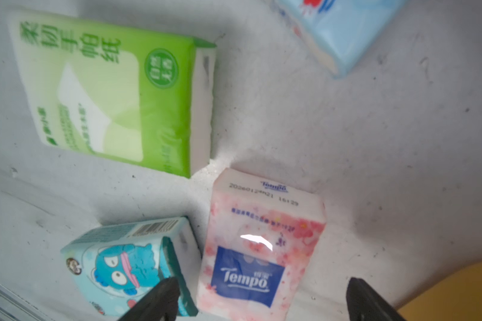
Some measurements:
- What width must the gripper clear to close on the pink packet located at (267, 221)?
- About 4.8 centimetres, judging by the image.
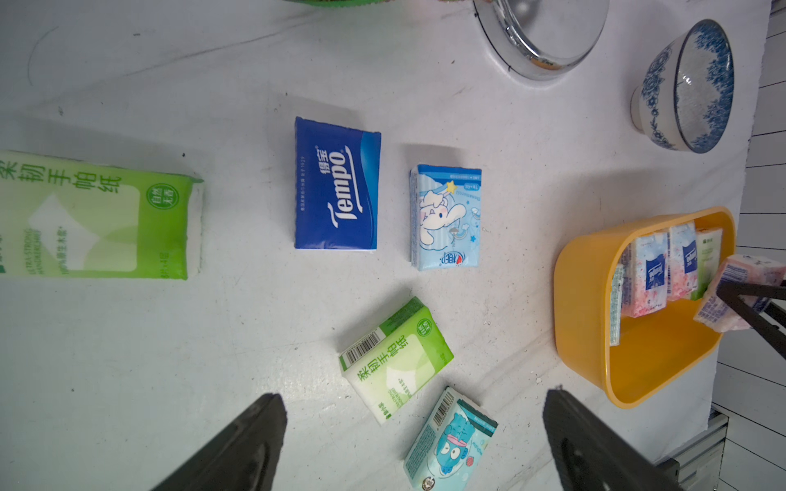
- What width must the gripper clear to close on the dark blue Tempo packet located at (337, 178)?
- About 5.0 centimetres, judging by the image.
